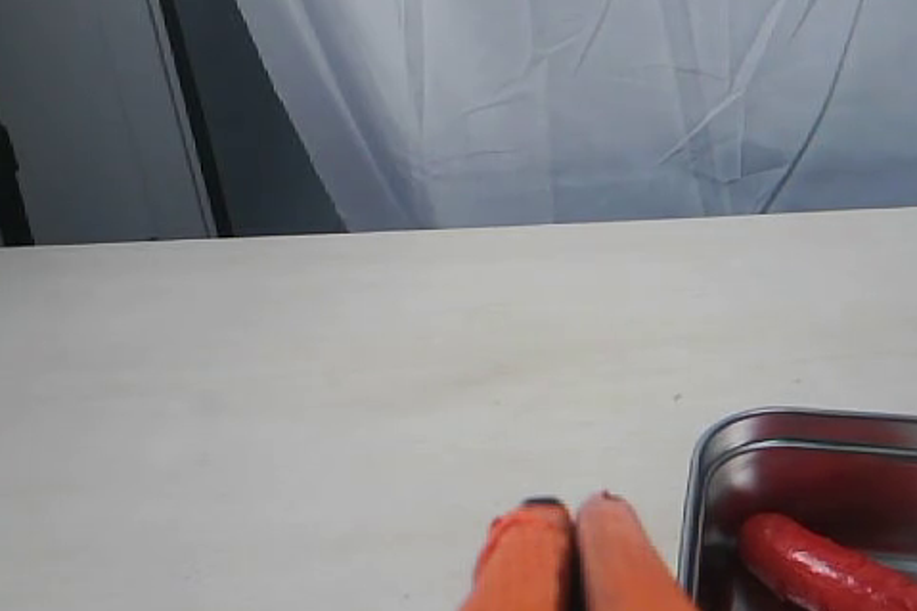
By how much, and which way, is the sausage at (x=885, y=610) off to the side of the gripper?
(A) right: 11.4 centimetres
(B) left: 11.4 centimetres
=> (A) right: 11.4 centimetres
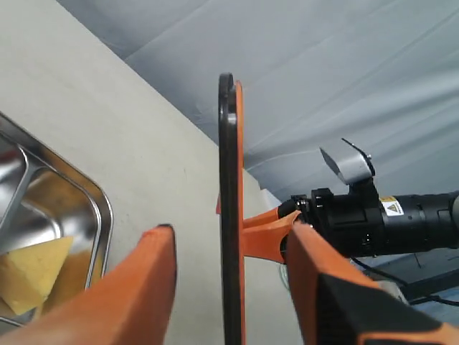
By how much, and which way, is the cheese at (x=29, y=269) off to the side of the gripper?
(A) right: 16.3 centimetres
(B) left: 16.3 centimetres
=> (B) left: 16.3 centimetres
